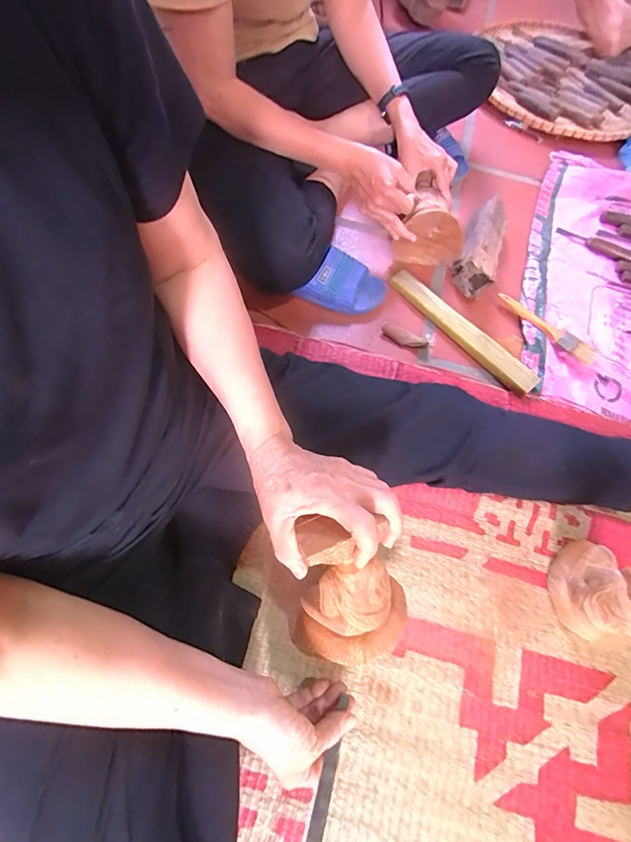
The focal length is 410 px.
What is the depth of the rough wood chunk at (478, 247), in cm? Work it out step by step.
Endpoints: (500, 199), (463, 296)
Actual span ≈ 17.8 cm
Span in pixels = √((500 − 463)² + (296 − 199)²) = 104 px
Distance from the camera = focal length × actual span ÷ span in pixels = 410 × 17.8 ÷ 104 = 70.2 cm
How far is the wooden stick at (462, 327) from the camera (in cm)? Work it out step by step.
Endpoints: (392, 275), (532, 390)
Actual span ≈ 29.2 cm
Span in pixels = √((532 − 392)² + (390 − 275)²) = 181 px
Distance from the camera = focal length × actual span ÷ span in pixels = 410 × 29.2 ÷ 181 = 66.1 cm
